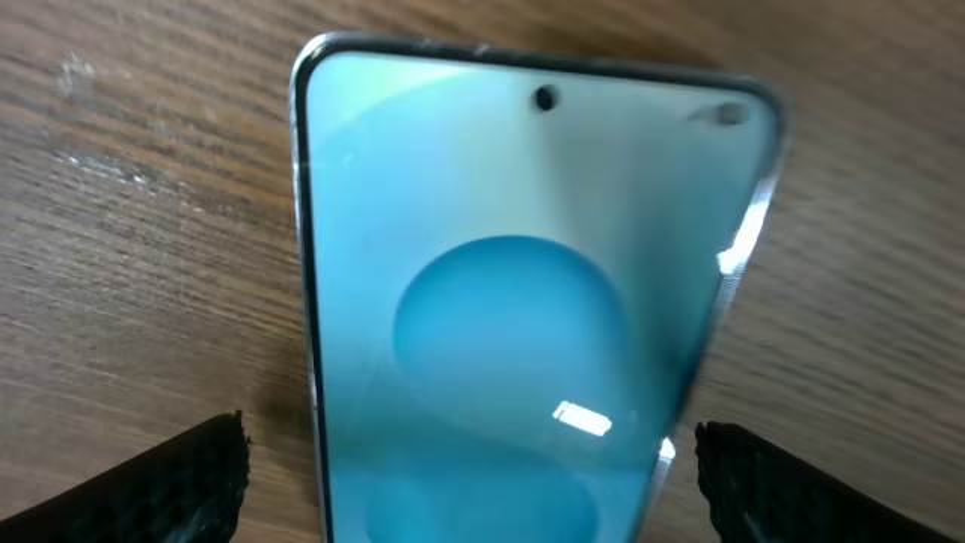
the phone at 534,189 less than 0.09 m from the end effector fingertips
yes
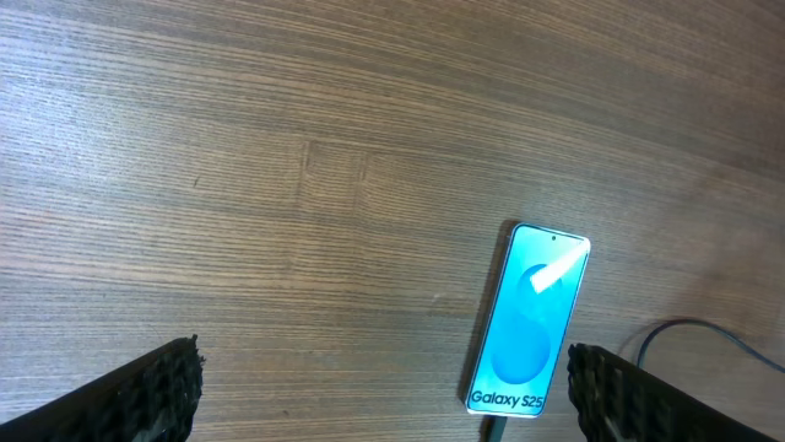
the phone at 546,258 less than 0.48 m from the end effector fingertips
yes
